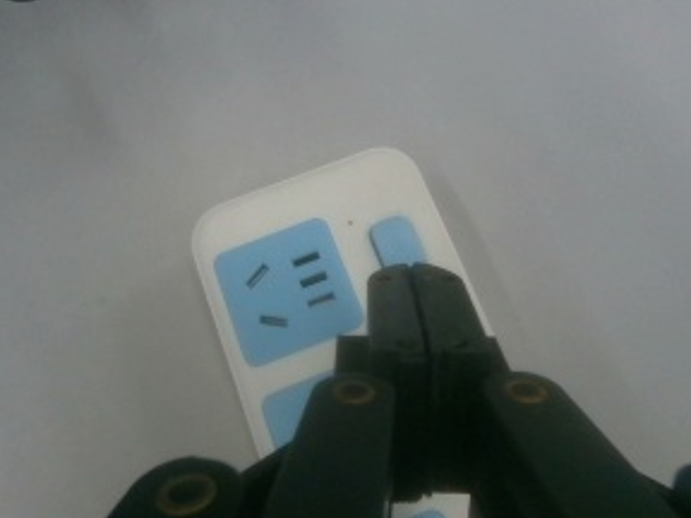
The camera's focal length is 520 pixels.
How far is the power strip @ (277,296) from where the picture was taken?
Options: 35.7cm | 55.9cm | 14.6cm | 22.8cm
14.6cm
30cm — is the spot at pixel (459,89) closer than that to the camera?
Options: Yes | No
Yes
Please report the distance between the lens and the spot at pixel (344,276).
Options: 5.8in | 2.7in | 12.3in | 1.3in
5.8in
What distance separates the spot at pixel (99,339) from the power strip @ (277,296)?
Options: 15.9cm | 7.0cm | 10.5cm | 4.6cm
7.0cm
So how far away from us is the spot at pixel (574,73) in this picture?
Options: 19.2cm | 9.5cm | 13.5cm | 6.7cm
19.2cm
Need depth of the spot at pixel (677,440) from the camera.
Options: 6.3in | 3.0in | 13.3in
6.3in
